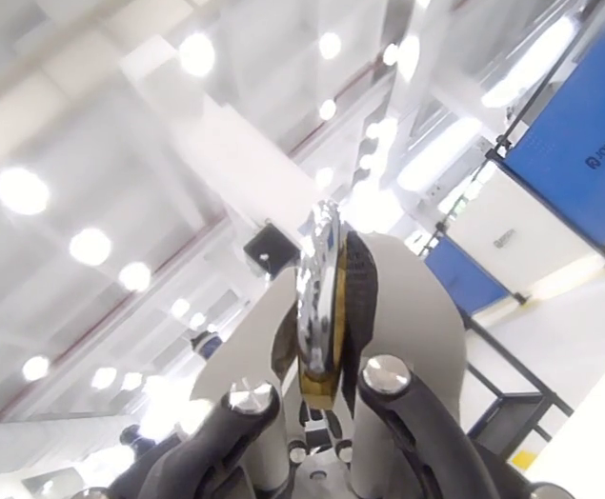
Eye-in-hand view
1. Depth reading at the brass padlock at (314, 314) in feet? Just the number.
0.3
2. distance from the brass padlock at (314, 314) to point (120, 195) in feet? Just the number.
13.4
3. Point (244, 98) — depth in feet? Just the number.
13.1
